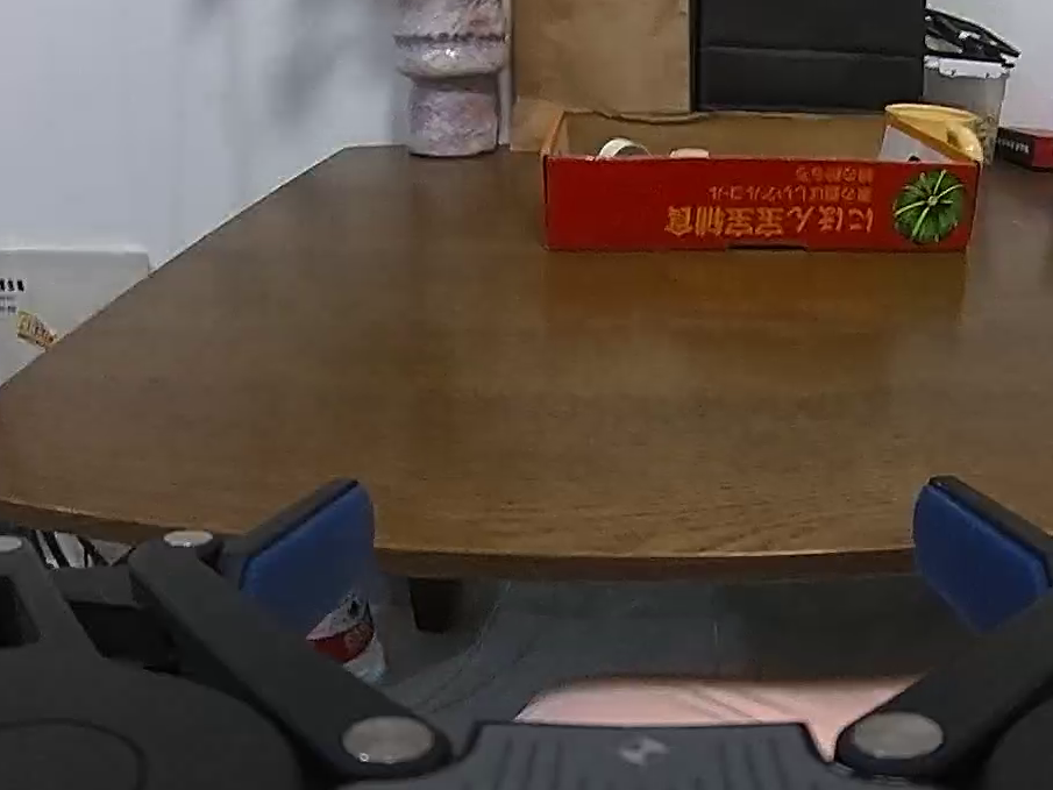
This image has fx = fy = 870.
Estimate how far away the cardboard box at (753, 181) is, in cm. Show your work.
Actual size ~ 33.1 cm
Edge pixels: (543, 180), (978, 183)
Size in the image = sqrt((978 - 543)**2 + (183 - 180)**2) = 435 px
Distance from the camera = focal length * actual size / size in the image = 870 * 33.1 / 435 = 66.2 cm
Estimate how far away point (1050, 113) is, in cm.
106.3
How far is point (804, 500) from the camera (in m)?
0.339
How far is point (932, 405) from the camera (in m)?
0.417
